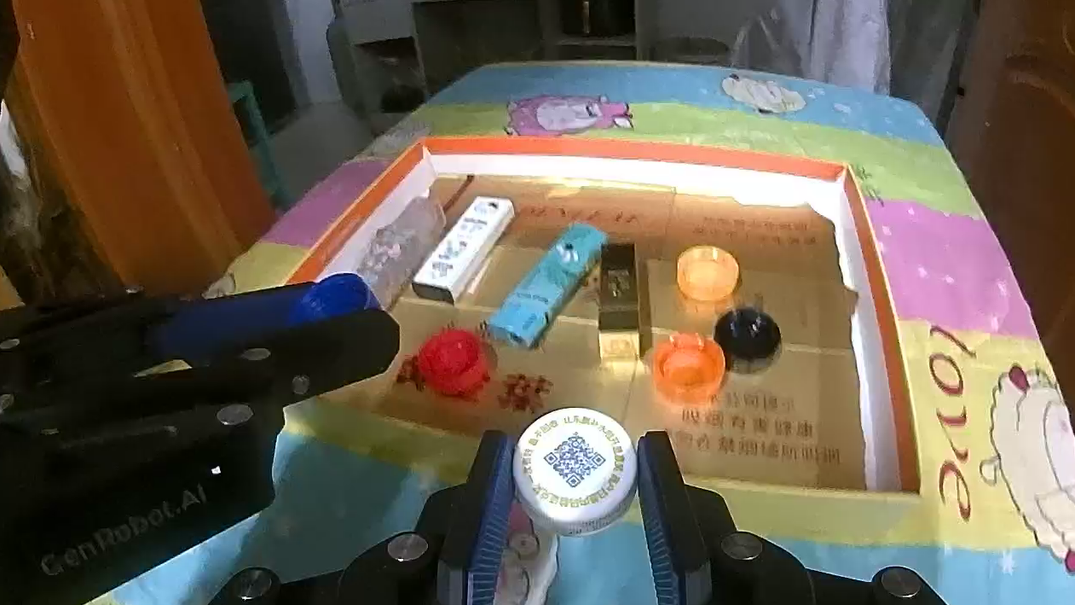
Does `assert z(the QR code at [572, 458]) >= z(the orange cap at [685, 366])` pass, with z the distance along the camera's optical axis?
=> no
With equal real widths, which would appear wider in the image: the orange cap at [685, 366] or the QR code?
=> the QR code
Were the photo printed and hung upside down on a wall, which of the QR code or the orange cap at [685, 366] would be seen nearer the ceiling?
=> the QR code
